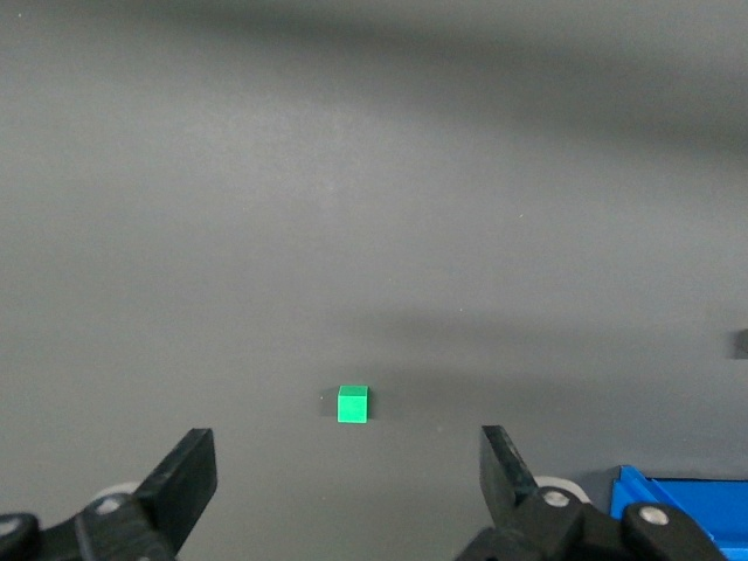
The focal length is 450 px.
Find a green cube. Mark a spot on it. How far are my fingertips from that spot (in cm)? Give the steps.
Where the fingertips would meet: pixel (349, 456), depth ≈ 16.4 cm
Green cube: pixel (352, 396), depth ≈ 56.5 cm
Forward = object depth − fingertip depth = 56.5 − 16.4 = 40.1 cm
Right of the fingertips ≈ -2.1 cm
Down from the fingertips ≈ 7.6 cm
Distance = √(forward² + right² + down²) = √(40.1² + (-2.1)² + 7.6²) = 40.9 cm
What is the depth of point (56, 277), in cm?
57.1
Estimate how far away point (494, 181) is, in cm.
55.0
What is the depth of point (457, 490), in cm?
60.9
